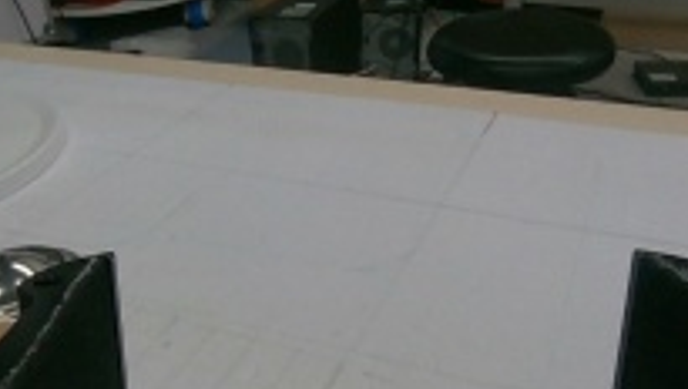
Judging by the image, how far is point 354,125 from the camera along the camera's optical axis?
0.486 metres

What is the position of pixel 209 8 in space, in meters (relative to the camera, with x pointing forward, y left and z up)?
(3.299, 0.600, 0.818)

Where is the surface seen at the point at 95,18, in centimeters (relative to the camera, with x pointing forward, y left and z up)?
(308.9, 104.7, 73.6)

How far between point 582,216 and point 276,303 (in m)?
0.165

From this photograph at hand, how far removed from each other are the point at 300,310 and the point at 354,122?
0.202 metres

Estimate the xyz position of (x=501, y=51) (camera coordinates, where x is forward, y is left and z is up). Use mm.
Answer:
(1239, -254, 229)

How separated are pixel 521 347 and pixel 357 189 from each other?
5.87 inches

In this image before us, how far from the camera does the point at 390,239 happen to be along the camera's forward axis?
1.187 ft

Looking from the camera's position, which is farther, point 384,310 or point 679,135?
point 679,135

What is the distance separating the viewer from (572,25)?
4.420ft

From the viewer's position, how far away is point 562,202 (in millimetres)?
390

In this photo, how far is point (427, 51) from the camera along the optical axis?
1332 mm

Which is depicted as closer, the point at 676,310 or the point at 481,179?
the point at 676,310

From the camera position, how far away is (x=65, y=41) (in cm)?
294.9

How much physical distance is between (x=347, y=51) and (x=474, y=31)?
27.99 inches

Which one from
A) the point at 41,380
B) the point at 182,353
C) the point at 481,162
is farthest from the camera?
the point at 481,162

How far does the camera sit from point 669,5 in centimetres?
188.6

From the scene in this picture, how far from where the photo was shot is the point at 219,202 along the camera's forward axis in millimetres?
401

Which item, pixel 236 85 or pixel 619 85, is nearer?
pixel 236 85

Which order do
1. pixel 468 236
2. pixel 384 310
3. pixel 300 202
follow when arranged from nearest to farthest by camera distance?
pixel 384 310 < pixel 468 236 < pixel 300 202

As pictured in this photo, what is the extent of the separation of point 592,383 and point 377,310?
9.1cm

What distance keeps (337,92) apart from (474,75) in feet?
2.455

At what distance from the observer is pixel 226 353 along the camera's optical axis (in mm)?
290
